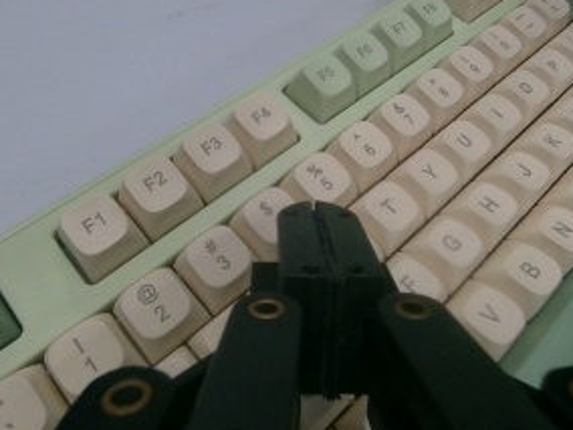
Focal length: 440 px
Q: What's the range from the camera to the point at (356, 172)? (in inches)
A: 5.2 in
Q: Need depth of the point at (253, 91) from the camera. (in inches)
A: 5.9 in
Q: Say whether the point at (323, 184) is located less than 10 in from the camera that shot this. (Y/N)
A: Y
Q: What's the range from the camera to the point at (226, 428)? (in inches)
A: 1.9 in
